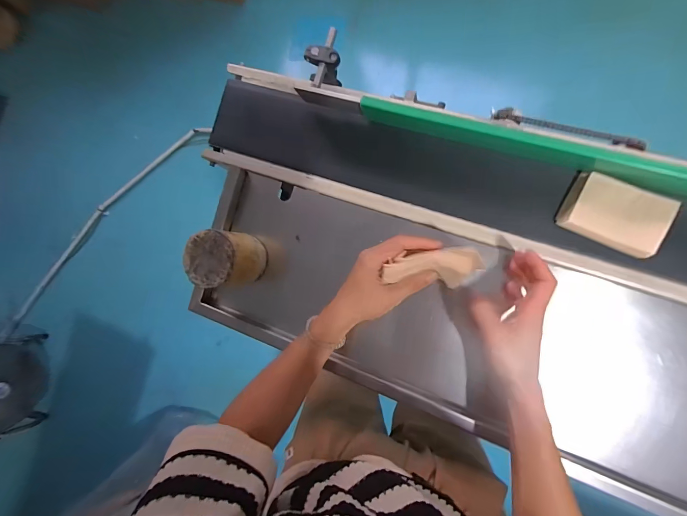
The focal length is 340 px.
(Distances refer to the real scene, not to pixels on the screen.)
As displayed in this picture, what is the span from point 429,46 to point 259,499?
1601 mm

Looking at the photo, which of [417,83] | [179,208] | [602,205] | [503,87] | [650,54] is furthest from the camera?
[179,208]

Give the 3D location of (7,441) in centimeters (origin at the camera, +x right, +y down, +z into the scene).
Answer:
(-140.9, 77.1, 143.0)

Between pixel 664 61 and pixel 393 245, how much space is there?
114.7 centimetres

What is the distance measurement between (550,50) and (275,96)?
1.028 metres

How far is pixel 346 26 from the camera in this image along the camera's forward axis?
1.549 metres

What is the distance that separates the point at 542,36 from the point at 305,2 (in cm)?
100.1

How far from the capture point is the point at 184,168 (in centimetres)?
158.5

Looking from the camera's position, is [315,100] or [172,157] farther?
[172,157]

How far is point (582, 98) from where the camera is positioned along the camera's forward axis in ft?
3.563

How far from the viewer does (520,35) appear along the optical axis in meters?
1.143

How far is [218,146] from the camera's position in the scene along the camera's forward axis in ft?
1.871

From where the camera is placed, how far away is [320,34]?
5.215 feet

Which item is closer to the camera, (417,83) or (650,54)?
(650,54)

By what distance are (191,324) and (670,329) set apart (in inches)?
67.48

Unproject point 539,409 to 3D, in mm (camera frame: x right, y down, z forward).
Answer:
(207, 160, 359)

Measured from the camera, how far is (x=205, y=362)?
5.386ft

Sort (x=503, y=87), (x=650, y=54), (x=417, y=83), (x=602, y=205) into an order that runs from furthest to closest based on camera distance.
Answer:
(x=417, y=83) > (x=503, y=87) > (x=650, y=54) > (x=602, y=205)

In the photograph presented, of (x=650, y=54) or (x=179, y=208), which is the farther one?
(x=179, y=208)

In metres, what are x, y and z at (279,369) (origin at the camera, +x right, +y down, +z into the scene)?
(-0.075, 0.130, 0.397)

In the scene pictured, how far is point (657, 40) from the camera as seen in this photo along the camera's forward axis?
0.944m

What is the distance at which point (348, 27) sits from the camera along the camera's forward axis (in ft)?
5.081

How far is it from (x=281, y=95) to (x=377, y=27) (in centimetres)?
124.7
